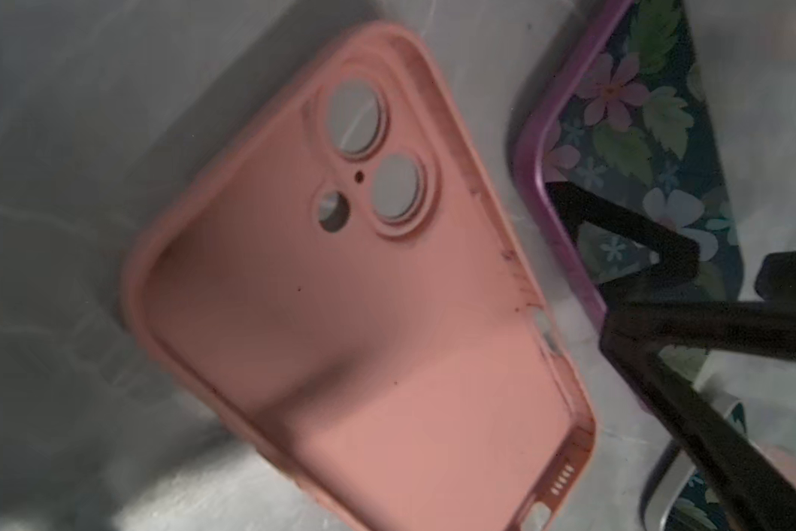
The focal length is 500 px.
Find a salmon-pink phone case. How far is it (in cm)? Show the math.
Location: (361, 343)
Edges: (275, 465), (507, 223)
Size in pixels = sqrt((507 - 275)^2 + (465 - 223)^2) = 335 px
Physical size: about 7.8 cm
Distance = focal length * physical size / size in pixels = 500 * 7.8 / 335 = 11.6 cm
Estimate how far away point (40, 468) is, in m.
0.086
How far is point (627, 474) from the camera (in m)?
0.207
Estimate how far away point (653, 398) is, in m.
0.131
